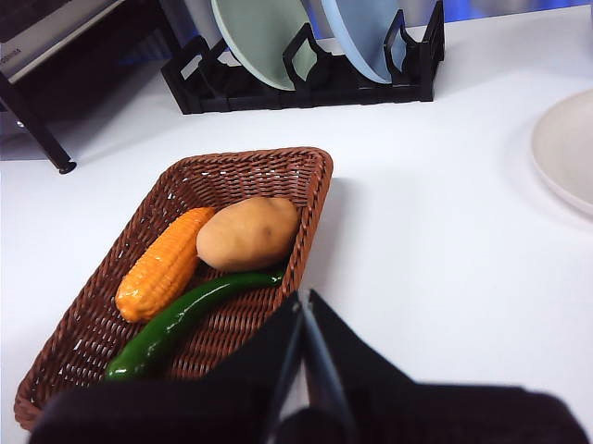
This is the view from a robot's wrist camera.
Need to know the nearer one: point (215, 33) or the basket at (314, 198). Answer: basket at (314, 198)
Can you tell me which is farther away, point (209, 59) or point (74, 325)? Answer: point (209, 59)
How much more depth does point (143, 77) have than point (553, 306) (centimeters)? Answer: 55.1
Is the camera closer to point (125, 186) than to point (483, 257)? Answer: No.
